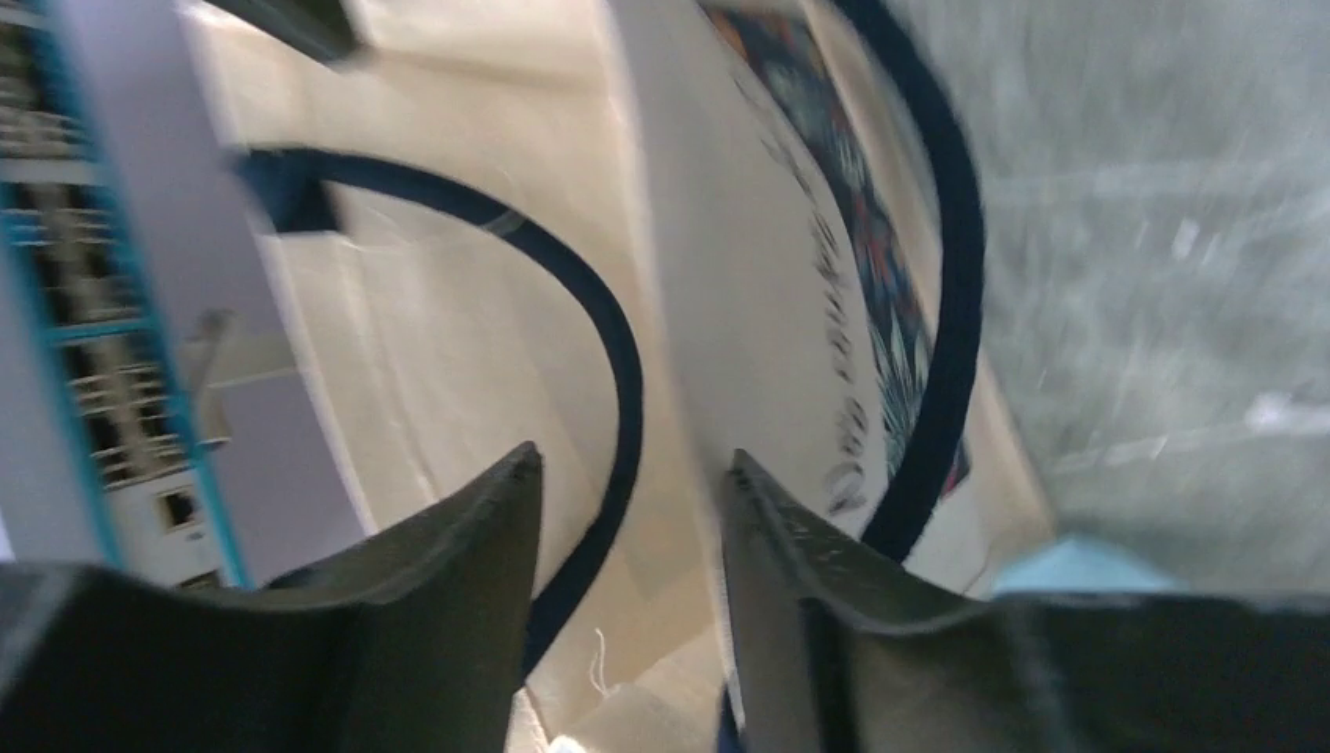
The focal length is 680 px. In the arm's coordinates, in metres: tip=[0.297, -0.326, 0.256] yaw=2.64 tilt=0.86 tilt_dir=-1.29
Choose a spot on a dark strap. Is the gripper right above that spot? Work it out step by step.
Dark strap: pixel (284, 173)
Spot straight below the gripper: (978, 295)
Gap right in the image ≈ -0.211 m
Gap up in the image ≈ 0.056 m
Image right, in the arm's axes = (cos(yaw), sin(yaw)) = (cos(2.64), sin(2.64)) = (-0.877, 0.481)
Image up, in the arm's axes = (-sin(yaw), cos(yaw)) = (-0.481, -0.877)
Move = gap right · image right + gap up · image up = -0.211 · (-0.877, 0.481) + 0.056 · (-0.481, -0.877) = (0.158, -0.151) m
New position = tip + move = (0.297, -0.326) + (0.158, -0.151) = (0.455, -0.477) m
Distance to move = √(0.158² + (-0.151)²) = 0.219 m
Lined up (within 0.02 m)? 0.219 ≥ 0.02, so no
